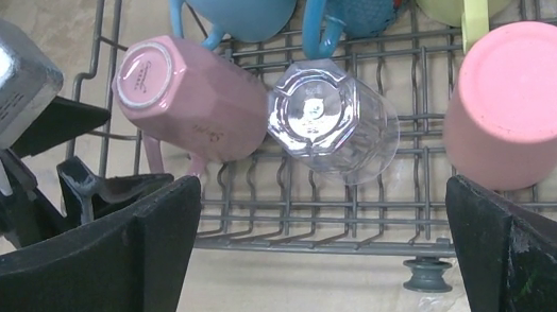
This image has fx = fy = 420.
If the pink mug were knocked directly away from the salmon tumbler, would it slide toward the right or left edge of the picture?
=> left
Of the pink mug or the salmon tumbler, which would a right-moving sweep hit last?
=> the salmon tumbler
